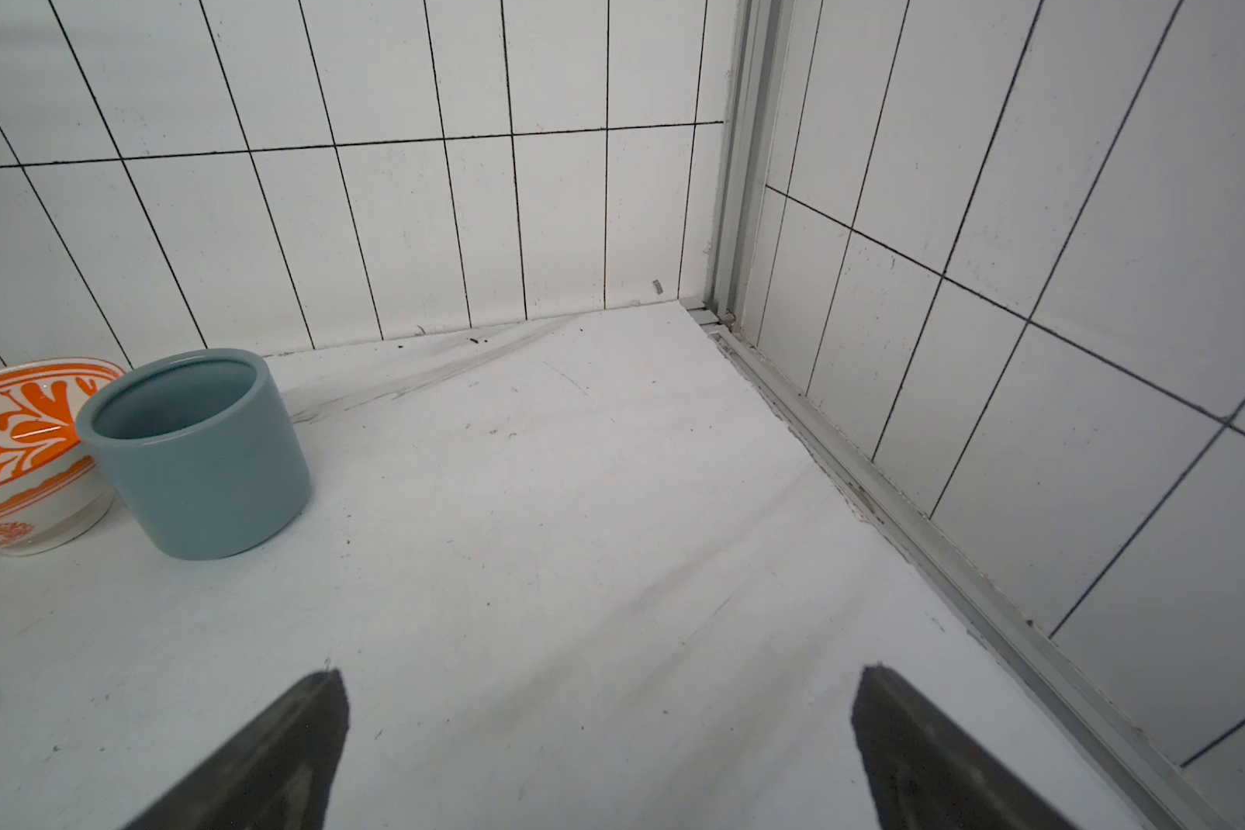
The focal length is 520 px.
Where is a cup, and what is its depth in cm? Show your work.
Location: (178, 471)
Edge pixels: (155, 362), (240, 551)
Span in the image = √((240 − 155)² + (551 − 362)²) = 207 px
Physical span ≈ 9.7 cm
Depth = focal length × physical span / span in the image = 520 × 9.7 / 207 = 24.4 cm
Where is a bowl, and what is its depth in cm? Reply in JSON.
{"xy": [23, 503], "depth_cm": 22.6}
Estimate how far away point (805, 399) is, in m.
0.427
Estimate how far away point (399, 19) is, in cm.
35.1
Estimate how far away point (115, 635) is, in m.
0.227
